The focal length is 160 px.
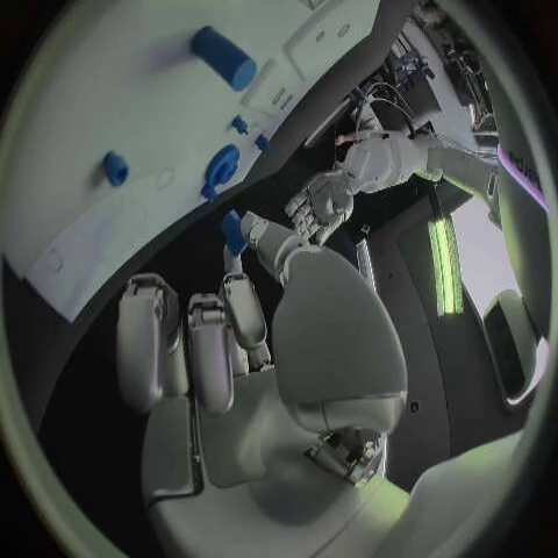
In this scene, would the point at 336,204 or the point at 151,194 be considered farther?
the point at 336,204

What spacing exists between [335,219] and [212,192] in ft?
0.707

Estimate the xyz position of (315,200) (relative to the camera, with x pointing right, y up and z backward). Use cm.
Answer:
(8.0, 12.1, -28.2)

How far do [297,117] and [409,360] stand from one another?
1639 millimetres

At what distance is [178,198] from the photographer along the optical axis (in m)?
0.177

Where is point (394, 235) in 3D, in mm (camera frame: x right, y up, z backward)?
(2134, 619, -2262)

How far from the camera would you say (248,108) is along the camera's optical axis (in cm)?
14.6

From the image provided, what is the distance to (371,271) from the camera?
2218 millimetres

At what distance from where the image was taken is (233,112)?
5.31 inches

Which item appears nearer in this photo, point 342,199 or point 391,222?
point 342,199

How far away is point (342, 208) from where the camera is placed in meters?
0.261

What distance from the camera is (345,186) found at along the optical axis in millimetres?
258

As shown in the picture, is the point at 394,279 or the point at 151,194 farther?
the point at 394,279

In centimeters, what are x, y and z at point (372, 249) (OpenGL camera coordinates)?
(180.8, 43.7, -253.8)

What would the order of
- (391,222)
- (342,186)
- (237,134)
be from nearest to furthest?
(237,134) → (342,186) → (391,222)

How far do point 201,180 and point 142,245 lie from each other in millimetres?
111

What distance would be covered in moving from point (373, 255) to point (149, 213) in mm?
2960

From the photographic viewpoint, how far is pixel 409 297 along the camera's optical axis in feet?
4.623

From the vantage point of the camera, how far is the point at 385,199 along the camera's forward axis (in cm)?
250.7

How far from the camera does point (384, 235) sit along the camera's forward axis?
2.512 meters

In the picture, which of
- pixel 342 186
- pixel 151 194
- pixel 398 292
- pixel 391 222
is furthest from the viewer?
pixel 391 222

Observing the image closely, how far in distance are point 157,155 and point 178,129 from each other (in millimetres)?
25

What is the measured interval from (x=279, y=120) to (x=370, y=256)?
2.803 m
